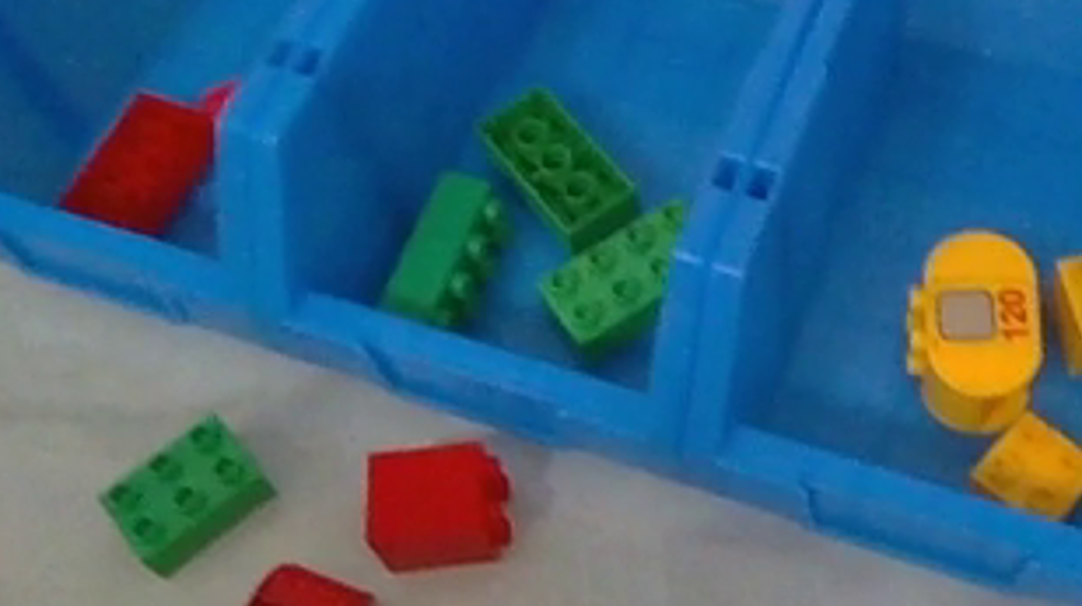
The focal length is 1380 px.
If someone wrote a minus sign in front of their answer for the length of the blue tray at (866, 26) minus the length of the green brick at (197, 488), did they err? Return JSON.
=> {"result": "yes"}
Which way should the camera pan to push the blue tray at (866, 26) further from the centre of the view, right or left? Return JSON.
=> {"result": "left"}
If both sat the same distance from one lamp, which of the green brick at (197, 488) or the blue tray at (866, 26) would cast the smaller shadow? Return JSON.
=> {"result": "the green brick"}
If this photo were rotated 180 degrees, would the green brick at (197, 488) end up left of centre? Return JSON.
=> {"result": "no"}
